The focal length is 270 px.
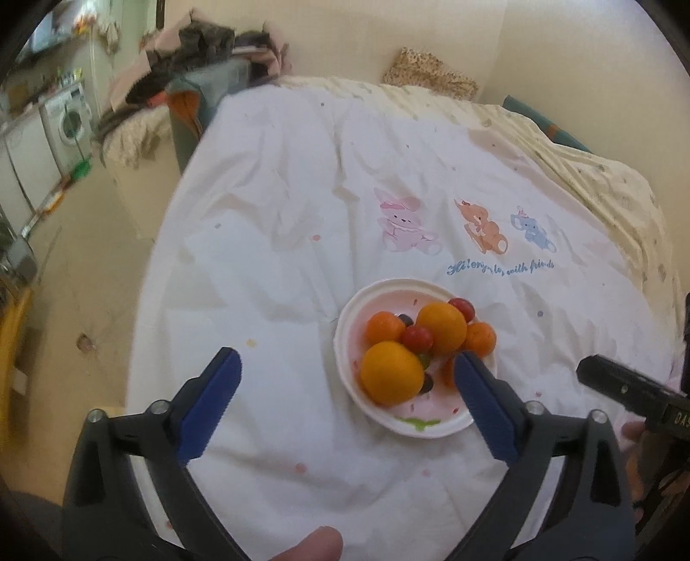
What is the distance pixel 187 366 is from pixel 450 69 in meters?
1.910

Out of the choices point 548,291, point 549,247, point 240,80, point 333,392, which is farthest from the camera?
point 240,80

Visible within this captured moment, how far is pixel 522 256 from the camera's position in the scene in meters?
0.417

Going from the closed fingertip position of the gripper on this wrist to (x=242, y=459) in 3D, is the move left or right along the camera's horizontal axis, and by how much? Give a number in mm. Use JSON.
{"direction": "left", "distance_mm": 88}

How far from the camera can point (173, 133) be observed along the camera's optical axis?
363mm

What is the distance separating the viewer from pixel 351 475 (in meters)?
0.191

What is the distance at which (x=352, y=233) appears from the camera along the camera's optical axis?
1.248ft

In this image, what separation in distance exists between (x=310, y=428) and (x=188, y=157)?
480 millimetres

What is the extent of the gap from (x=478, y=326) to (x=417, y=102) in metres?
1.029

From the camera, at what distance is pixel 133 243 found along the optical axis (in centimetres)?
89.9

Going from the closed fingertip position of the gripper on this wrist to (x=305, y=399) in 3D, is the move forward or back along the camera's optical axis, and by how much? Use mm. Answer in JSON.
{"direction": "forward", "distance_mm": 95}

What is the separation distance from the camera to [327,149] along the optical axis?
50.9 centimetres

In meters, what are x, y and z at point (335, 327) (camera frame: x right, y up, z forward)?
(-0.012, -0.055, 0.286)

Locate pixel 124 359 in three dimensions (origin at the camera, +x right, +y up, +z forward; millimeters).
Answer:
(-739, -273, 624)

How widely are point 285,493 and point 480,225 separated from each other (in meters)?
0.508

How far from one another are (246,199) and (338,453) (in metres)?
0.348

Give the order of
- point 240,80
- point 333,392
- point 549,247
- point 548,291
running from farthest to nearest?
point 240,80
point 549,247
point 548,291
point 333,392

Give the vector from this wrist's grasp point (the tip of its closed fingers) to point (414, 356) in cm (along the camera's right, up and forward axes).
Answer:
(6.5, -4.1, 11.1)

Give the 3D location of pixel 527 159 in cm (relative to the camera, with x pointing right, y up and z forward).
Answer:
(61.0, 39.6, 68.1)

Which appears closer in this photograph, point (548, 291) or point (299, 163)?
point (548, 291)

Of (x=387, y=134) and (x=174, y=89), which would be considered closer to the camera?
(x=174, y=89)

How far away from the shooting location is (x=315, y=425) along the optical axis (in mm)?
212

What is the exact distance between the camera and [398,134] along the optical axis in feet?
2.126

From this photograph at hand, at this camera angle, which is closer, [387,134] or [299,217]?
[299,217]

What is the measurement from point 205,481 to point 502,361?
0.348m

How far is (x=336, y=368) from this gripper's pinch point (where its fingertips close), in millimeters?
140

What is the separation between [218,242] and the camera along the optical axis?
1.022 ft
